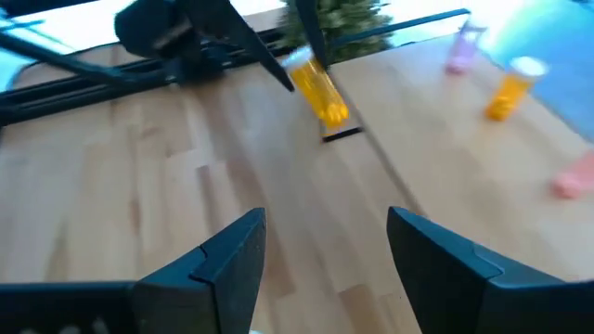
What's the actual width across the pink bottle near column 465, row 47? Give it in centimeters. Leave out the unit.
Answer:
2.8
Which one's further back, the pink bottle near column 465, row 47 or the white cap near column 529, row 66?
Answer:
pink bottle
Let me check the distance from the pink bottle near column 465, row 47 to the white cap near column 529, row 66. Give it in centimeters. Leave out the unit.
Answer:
9.2
